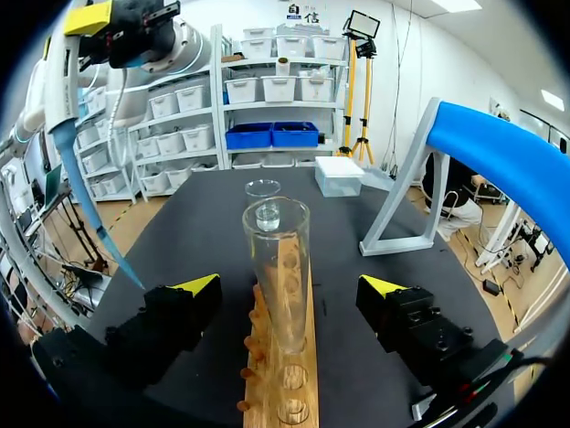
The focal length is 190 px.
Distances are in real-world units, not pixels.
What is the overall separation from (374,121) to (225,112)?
1.737 metres

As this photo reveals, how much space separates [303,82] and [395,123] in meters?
1.367

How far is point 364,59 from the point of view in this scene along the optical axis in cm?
154.1

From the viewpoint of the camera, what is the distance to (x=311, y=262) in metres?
0.305

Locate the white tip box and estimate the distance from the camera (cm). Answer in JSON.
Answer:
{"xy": [341, 175], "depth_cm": 44.4}

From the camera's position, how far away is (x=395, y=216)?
0.401 meters

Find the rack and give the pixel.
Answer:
(279,381)

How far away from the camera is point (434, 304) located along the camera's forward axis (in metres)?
0.205

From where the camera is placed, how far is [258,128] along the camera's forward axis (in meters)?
2.010

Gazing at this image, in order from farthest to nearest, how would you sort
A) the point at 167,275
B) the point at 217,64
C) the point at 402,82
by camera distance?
the point at 402,82 → the point at 217,64 → the point at 167,275

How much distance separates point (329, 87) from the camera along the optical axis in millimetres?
1385

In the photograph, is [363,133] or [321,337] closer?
[321,337]

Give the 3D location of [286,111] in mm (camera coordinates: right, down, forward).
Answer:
(9, -1183, 2002)

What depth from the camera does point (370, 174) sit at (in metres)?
0.562

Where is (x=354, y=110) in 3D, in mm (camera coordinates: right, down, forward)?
(813, -1214, 1920)

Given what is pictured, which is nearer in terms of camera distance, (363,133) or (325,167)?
(325,167)

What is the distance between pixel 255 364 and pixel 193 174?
0.645 meters

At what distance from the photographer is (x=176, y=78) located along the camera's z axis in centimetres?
132.9

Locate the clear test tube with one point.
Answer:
(279,262)

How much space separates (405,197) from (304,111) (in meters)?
1.912

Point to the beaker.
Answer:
[261,190]
